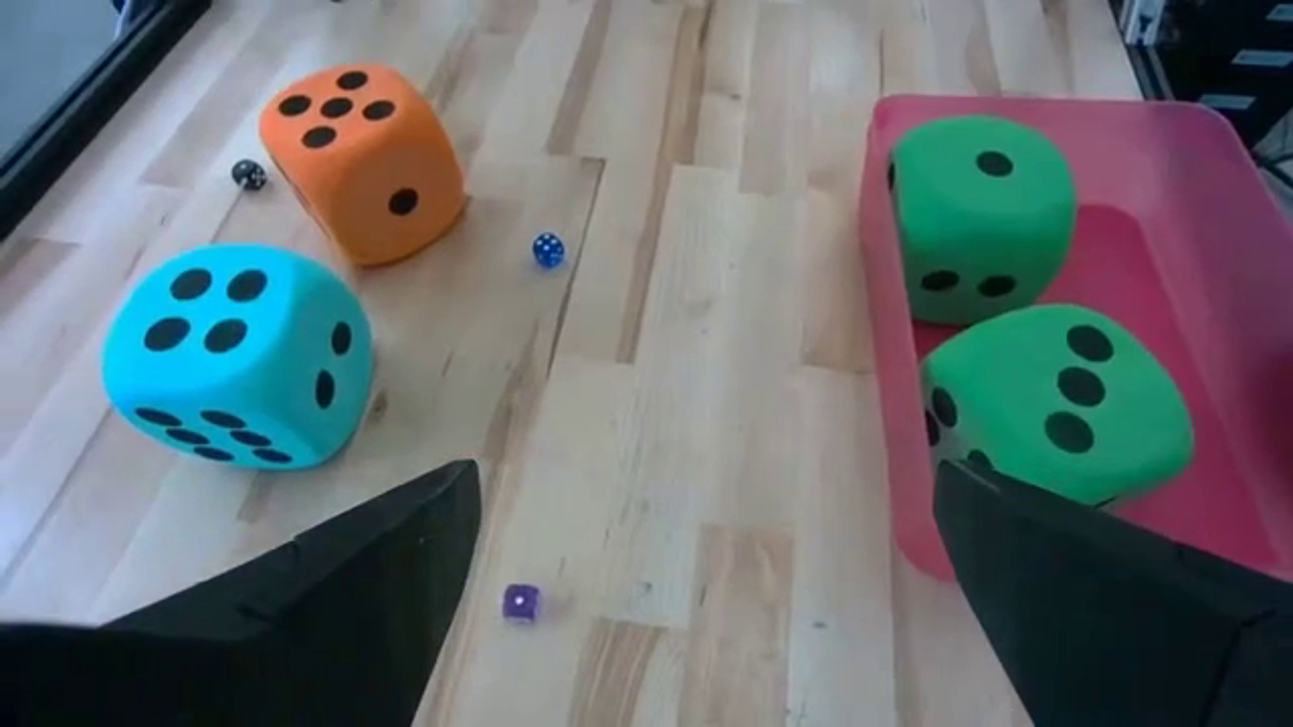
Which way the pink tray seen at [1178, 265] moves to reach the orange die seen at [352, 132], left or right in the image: left.
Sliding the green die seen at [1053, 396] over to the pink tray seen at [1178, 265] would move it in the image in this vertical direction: up.
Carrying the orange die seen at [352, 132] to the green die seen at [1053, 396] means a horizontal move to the right in the frame.
